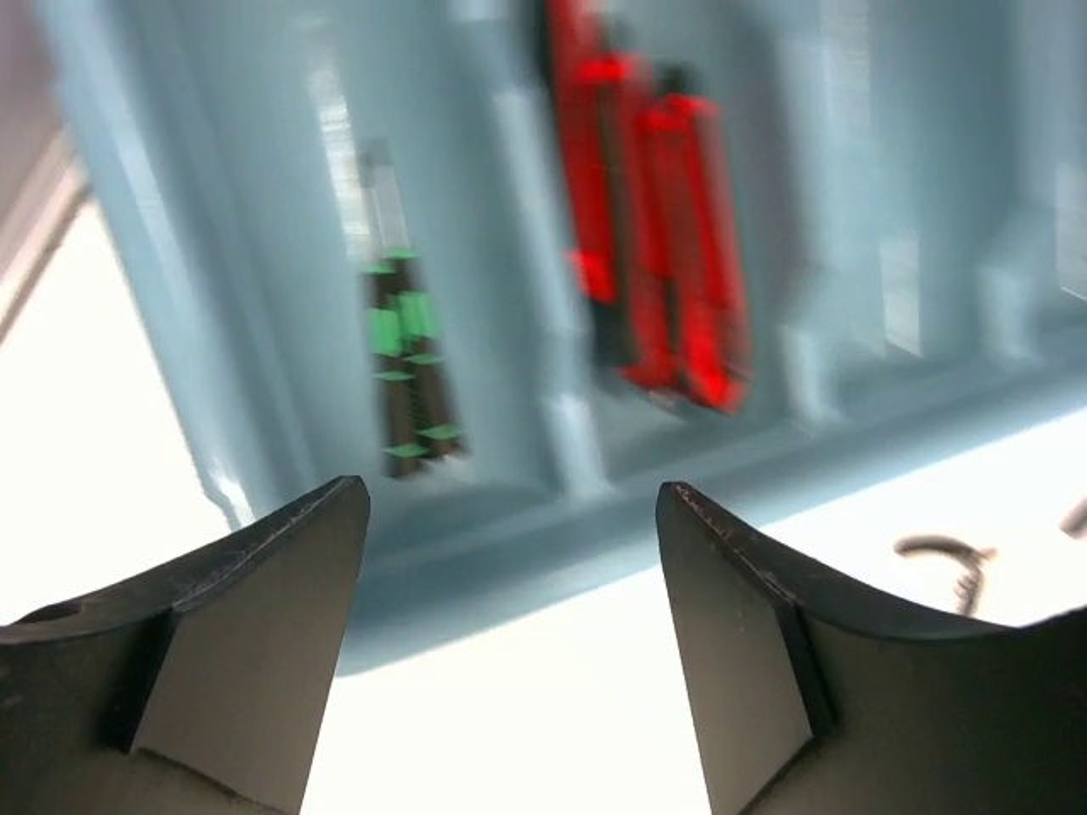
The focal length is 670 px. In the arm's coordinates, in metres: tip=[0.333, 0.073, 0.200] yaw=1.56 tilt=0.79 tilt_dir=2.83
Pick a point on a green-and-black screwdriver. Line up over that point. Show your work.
Green-and-black screwdriver: at (403, 367)
Spot straight below the gripper: (423, 405)
Error right in the image ≈ -0.009 m
Error up in the image ≈ 0.017 m
Image right, in the arm's axes = (cos(yaw), sin(yaw)) = (cos(1.56), sin(1.56)) = (0.011, 1.000)
Image up, in the arm's axes = (-sin(yaw), cos(yaw)) = (-1.000, 0.011)
Move = error right × image right + error up × image up = -0.009 × (0.011, 1.000) + 0.017 × (-1.000, 0.011) = (-0.017, -0.009) m
Goal = tip + move = (0.333, 0.073) + (-0.017, -0.009) = (0.316, 0.064) m
Length of the move = √((-0.017)² + (-0.009)²) = 0.019 m
Lined up to begin with (within 0.02 m)? 0.019 < 0.02, so yes
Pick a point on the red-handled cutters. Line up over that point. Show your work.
Red-handled cutters: at (659, 255)
Spot straight below the gripper: (423, 405)
Error right in the image ≈ 0.102 m
Error up in the image ≈ 0.068 m
Image right, in the arm's axes = (cos(yaw), sin(yaw)) = (cos(1.56), sin(1.56)) = (0.011, 1.000)
Image up, in the arm's axes = (-sin(yaw), cos(yaw)) = (-1.000, 0.011)
Move = error right × image right + error up × image up = 0.102 × (0.011, 1.000) + 0.068 × (-1.000, 0.011) = (-0.067, 0.103) m
Goal = tip + move = (0.333, 0.073) + (-0.067, 0.103) = (0.266, 0.176) m
Length of the move = √((-0.067)² + 0.103²) = 0.123 m
Lined up to begin with (within 0.02 m)? 0.123 ≥ 0.02, so no
